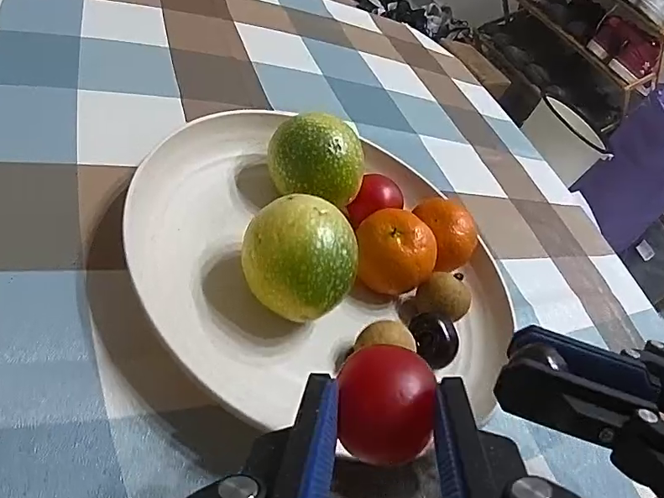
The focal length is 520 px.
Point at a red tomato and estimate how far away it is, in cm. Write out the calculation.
Position in the image: (385, 416)
Endpoints: (386, 344), (386, 465)
Span in pixels = 465 - 344 = 121 px
True span ≈ 3.5 cm
Distance from the camera = focal length · true span / span in pixels = 520 · 3.5 / 121 = 15.0 cm
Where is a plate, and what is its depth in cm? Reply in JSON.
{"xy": [165, 269], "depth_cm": 23.5}
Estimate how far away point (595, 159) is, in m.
1.574
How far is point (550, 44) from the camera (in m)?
1.951
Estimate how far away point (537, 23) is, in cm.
203.8
